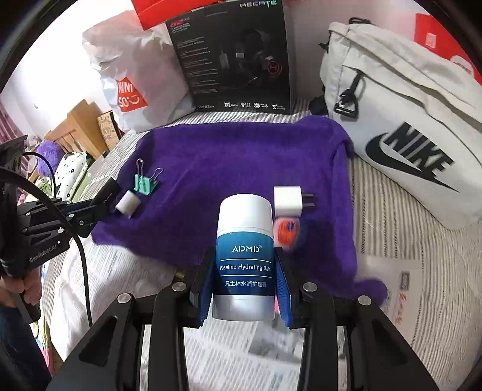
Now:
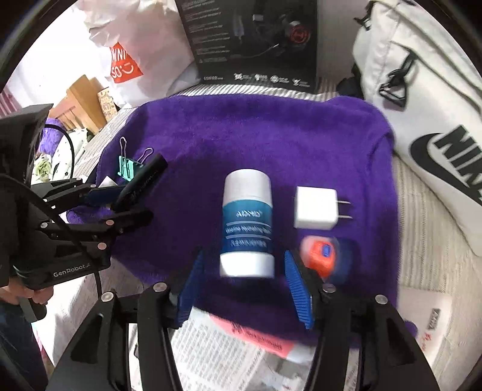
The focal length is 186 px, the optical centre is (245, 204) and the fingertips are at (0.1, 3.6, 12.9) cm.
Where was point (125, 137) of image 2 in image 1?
[141, 158]
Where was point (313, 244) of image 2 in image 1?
[281, 222]
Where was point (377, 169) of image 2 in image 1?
[337, 169]
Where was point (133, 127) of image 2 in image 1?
[144, 150]
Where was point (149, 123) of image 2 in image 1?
[157, 147]
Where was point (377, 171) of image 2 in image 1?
[337, 170]
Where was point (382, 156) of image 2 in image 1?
[340, 159]
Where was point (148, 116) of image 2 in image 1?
[156, 141]
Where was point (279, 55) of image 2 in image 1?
[259, 84]
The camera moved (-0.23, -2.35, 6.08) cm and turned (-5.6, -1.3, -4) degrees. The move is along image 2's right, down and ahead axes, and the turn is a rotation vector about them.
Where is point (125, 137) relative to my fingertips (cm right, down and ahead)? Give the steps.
Match in image 1: (141, 158)
Lens distortion: too large to triangulate
Depth ≈ 21.2 cm
Right of the camera ≈ -17.1 cm
Down from the camera ≈ -9.6 cm
Offset = (right, down, depth) - fingertips = (-17.1, -9.6, 21.2) - (0.1, 3.6, 12.9) = (-17.2, -13.2, 8.3) cm
Between the fingers? no
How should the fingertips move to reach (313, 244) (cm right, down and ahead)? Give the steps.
Match in image 1: (281, 222)
Lens distortion: small
With the camera's turn undone = (281, 222) rotated by (5.6, 1.3, 4) degrees = (284, 206)
Shift in y = 206 - 244 = -38 px
Pixels from centre = 206 - 204 = 2 px
Depth = (focal length * move down - pixels from centre * move ahead) / shift = (186 * (-2.35) - 2 * 6.08) / (-38) = (-437.1 - 12.16) / (-38) = -449.26 / (-38) = 11.8 cm
Right of the camera ≈ 4.6 cm
Down from the camera ≈ 2.7 cm
Offset = (right, down, depth) - fingertips = (4.6, 2.7, 11.8) - (0.1, 3.6, 12.9) = (4.5, -0.9, -1.1) cm
Between the fingers? maybe
